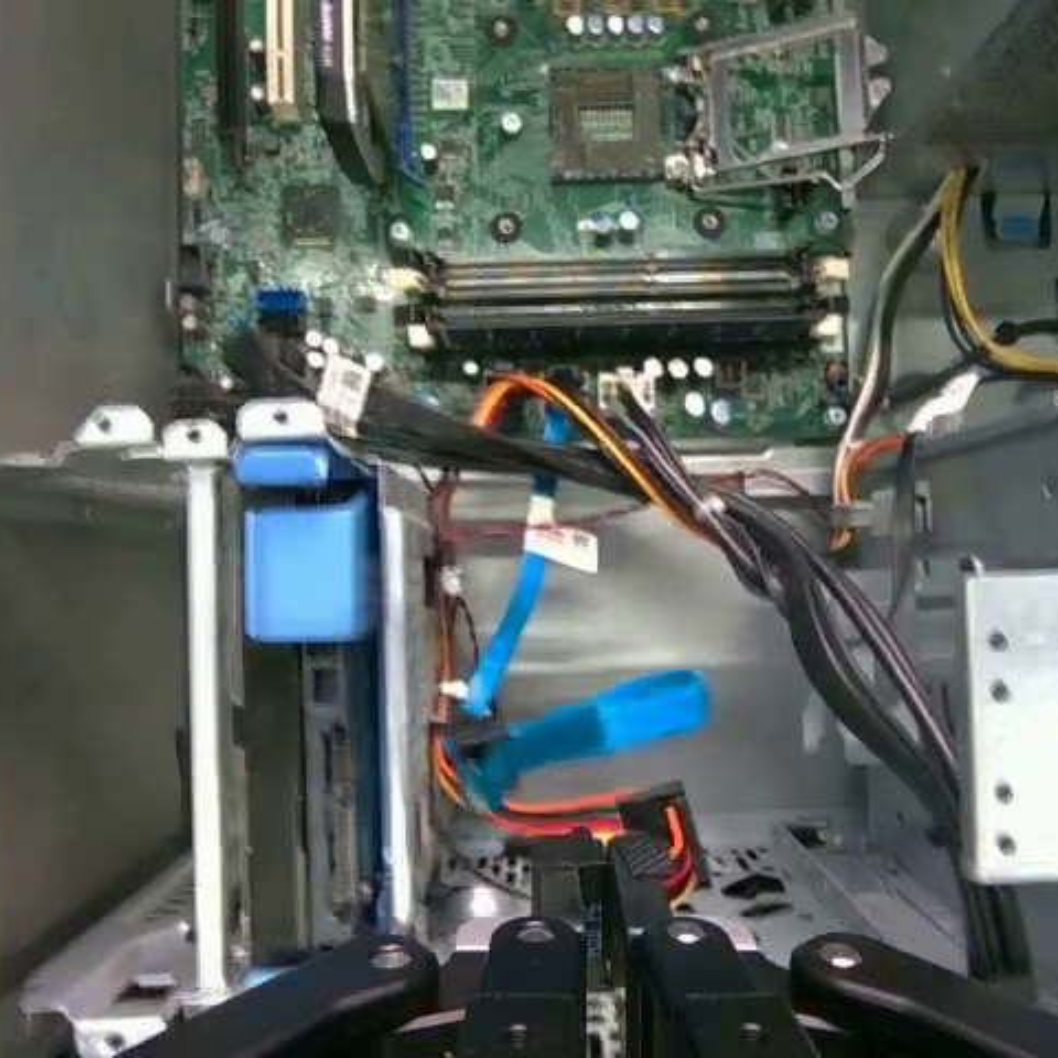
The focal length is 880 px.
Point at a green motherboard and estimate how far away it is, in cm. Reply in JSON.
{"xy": [527, 120], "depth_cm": 32.3}
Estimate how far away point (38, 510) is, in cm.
22.6
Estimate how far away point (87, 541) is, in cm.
25.1
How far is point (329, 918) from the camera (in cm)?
18.0
